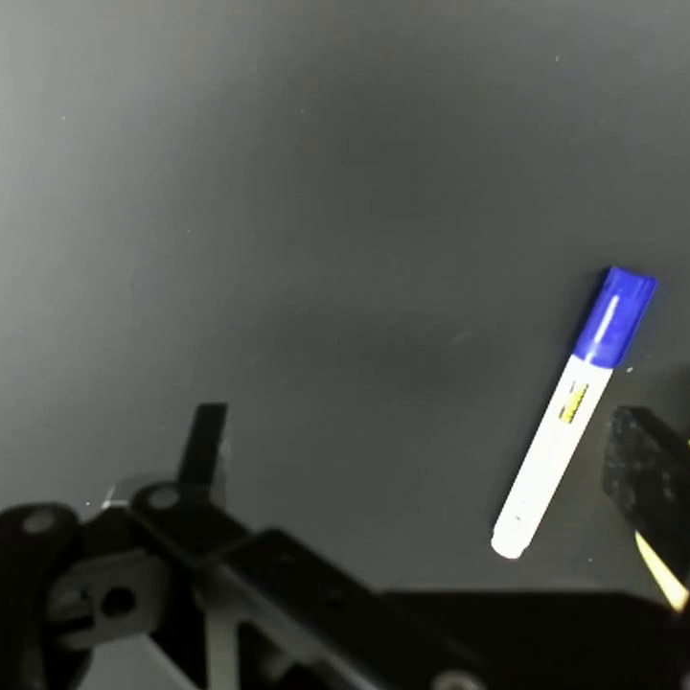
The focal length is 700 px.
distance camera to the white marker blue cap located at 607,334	10 inches
